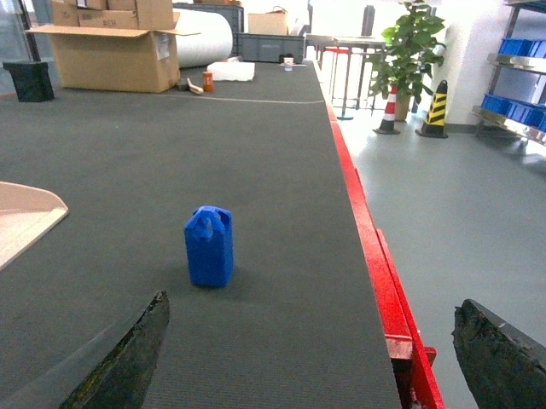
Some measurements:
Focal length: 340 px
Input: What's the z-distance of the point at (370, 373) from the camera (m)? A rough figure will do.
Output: About 0.32 m
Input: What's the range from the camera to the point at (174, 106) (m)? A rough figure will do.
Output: About 1.29 m
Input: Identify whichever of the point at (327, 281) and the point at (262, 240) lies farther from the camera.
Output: The point at (262, 240)
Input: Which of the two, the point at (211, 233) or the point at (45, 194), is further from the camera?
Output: The point at (45, 194)
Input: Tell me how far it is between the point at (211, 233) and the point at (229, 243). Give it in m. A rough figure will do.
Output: About 0.03 m
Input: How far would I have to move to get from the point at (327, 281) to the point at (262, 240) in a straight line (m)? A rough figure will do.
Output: About 0.13 m
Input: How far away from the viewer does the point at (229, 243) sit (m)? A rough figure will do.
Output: About 0.41 m
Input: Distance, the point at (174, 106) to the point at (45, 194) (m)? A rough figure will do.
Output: About 0.83 m
